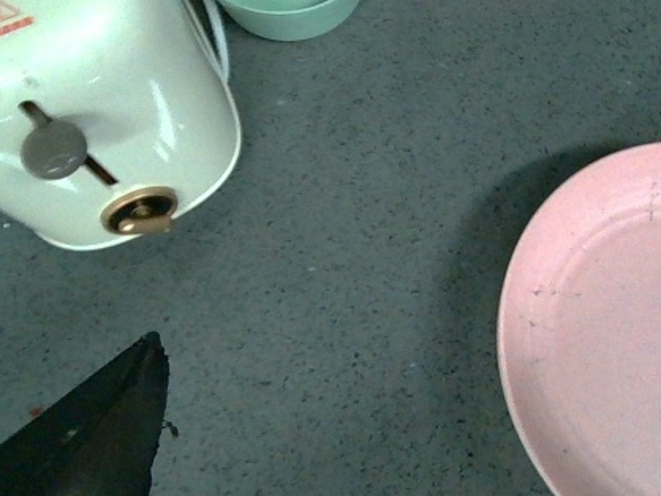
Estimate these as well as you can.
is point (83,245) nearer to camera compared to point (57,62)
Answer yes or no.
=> no
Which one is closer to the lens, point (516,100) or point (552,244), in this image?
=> point (552,244)
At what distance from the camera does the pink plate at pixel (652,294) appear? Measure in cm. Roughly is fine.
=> 34
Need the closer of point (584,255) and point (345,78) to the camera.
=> point (584,255)
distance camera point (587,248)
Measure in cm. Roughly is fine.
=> 34
